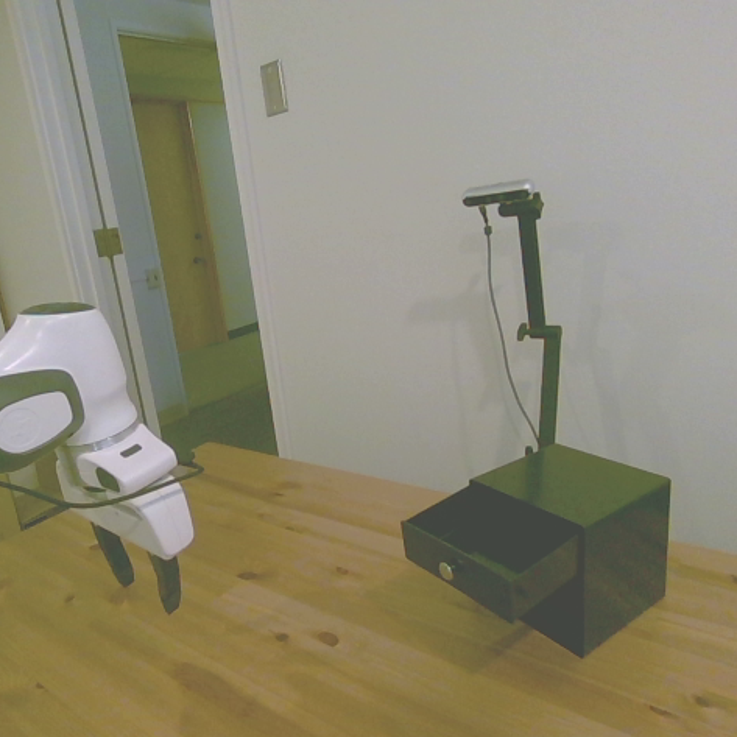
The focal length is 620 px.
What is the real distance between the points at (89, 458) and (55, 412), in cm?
7.3
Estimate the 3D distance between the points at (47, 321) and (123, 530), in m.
0.23
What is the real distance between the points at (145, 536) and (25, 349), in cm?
21.7
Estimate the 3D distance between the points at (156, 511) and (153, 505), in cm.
0.7
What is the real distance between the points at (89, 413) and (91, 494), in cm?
13.1
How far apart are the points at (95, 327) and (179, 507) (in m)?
0.19
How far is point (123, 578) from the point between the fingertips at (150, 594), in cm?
4.2
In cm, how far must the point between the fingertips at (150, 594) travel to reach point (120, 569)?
4.7
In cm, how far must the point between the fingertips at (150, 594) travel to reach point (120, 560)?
5.4
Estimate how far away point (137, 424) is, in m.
0.63
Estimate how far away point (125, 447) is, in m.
0.61
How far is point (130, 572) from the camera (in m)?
0.74
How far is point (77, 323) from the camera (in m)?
0.57
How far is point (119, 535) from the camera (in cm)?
71.9
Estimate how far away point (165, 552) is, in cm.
60.2
